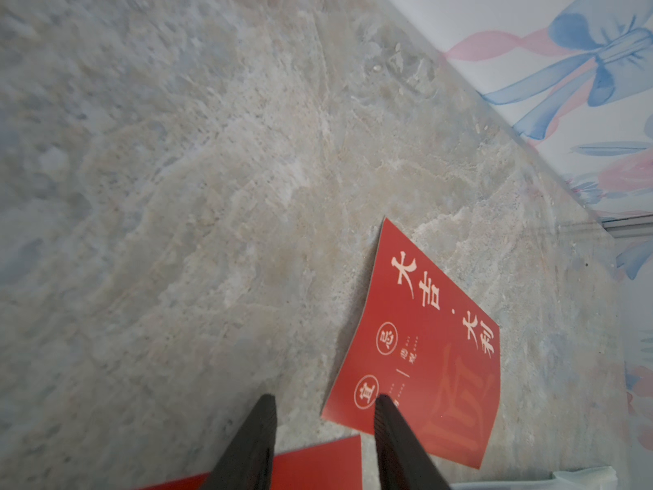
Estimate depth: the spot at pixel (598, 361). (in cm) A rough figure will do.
38 centimetres.
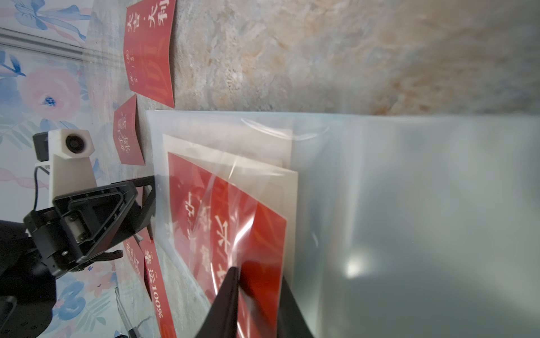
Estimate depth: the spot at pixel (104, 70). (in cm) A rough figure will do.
35 centimetres.
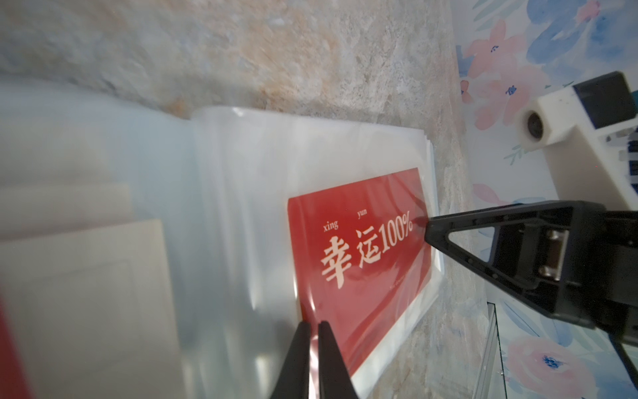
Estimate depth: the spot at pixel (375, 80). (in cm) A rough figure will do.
18 centimetres.
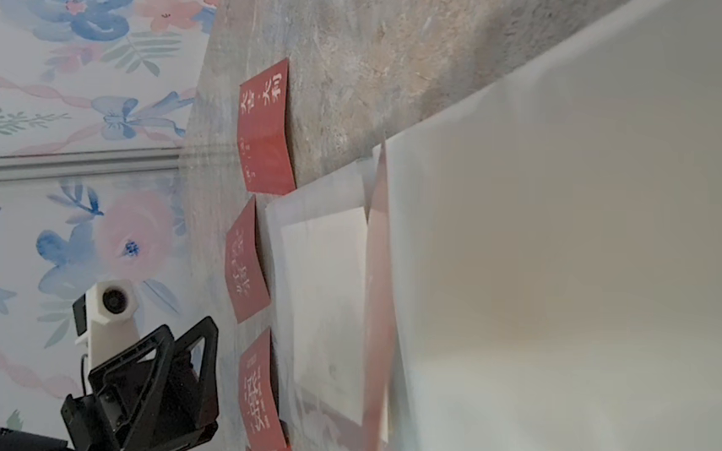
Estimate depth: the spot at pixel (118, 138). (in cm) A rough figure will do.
91 centimetres.
